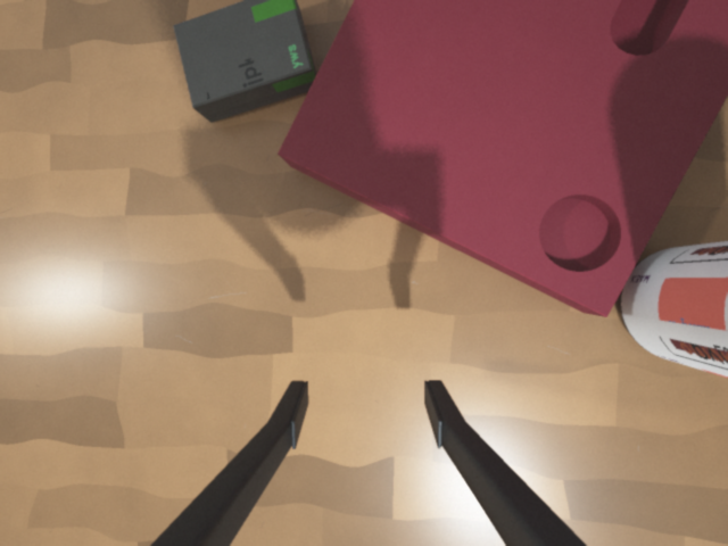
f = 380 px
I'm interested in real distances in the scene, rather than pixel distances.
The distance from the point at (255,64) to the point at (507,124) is 12.5 cm.
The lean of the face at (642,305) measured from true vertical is 0 deg.
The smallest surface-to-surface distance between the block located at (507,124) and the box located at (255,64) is 0.5 cm.
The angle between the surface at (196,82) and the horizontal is 0 deg.
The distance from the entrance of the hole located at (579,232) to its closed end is 0.9 cm.
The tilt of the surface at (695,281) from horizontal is 90 deg.
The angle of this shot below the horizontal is 83 deg.
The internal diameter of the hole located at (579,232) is 3.4 cm.
